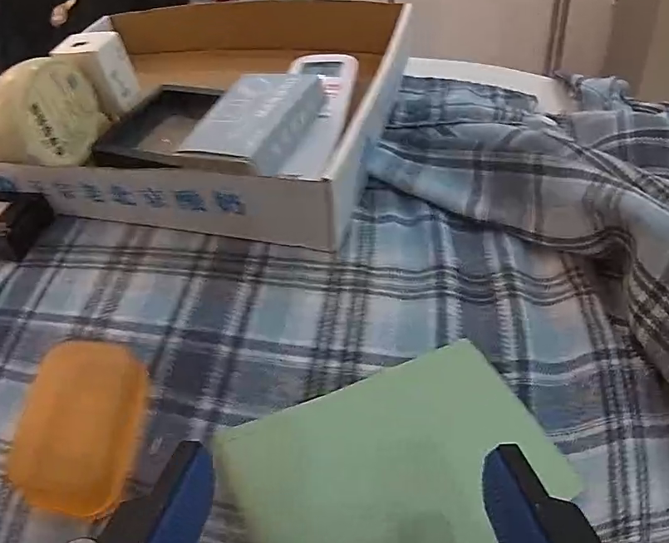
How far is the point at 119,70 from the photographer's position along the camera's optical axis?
26.5 cm

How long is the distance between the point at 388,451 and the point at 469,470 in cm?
2.5

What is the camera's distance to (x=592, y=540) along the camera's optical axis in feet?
0.23

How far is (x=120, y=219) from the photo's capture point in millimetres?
234

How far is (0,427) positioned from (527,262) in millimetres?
224

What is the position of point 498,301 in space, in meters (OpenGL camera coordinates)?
(0.063, -0.011, -0.189)

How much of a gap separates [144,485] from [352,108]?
216 millimetres

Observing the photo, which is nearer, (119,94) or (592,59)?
(119,94)

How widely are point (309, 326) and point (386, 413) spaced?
0.160ft

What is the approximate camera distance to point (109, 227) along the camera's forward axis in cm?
23.8

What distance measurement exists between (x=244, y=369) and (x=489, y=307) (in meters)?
0.09

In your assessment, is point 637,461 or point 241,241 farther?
point 241,241

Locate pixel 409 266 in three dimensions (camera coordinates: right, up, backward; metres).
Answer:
(0.030, 0.002, -0.206)

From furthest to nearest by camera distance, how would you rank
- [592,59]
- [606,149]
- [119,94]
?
[592,59] → [119,94] → [606,149]

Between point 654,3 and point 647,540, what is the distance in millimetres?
1165

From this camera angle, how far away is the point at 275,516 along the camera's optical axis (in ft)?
0.43

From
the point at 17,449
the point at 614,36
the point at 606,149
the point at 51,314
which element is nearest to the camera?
the point at 17,449

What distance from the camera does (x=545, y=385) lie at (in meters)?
0.16

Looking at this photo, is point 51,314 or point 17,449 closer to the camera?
point 17,449

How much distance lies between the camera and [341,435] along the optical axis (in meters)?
0.15

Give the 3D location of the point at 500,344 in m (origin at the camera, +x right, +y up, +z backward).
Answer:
(0.060, -0.026, -0.176)

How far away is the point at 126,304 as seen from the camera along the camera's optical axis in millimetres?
202

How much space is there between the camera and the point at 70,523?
13.7 cm
